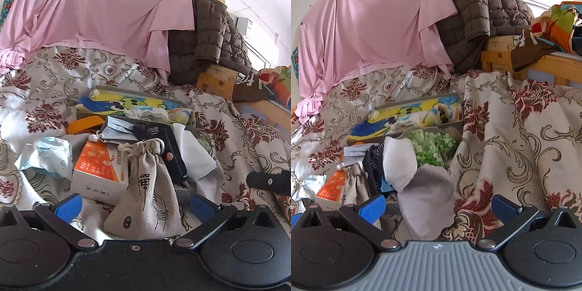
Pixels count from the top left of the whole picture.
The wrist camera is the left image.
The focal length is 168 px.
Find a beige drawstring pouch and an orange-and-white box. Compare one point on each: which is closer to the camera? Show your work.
Beige drawstring pouch: pixel (147, 192), depth ~ 18.9 cm
Orange-and-white box: pixel (98, 170), depth ~ 22.2 cm
Compare the depths: 18.9 < 22.2
Closer to the camera: beige drawstring pouch
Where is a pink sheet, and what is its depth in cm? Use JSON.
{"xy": [89, 29], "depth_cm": 80.4}
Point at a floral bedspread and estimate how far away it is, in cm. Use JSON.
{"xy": [11, 125], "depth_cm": 26.3}
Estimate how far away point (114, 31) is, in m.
0.868
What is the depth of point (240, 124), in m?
0.451
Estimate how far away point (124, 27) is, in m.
0.871
